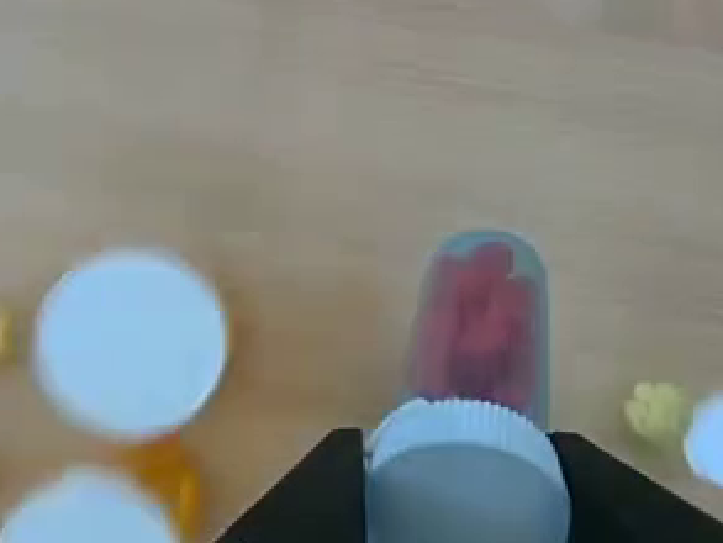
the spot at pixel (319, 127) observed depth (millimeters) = 261
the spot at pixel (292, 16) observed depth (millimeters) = 261
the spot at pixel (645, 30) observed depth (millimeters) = 312
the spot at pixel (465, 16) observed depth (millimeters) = 264
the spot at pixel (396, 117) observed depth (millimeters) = 262
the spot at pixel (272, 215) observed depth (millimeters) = 260
